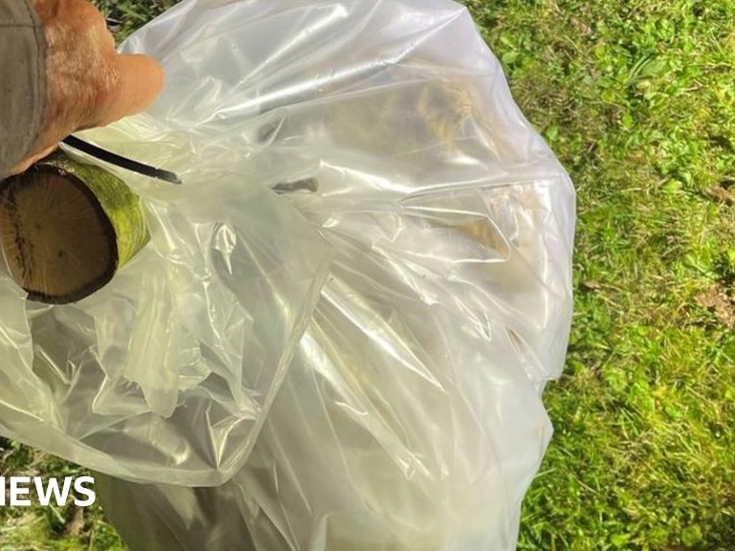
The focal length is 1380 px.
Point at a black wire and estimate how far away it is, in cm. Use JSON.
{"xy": [122, 160], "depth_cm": 85.7}
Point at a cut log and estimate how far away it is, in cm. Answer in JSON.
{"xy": [67, 229], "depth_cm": 82.2}
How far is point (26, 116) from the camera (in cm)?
68.2
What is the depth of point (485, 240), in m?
0.995
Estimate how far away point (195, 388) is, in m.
0.920
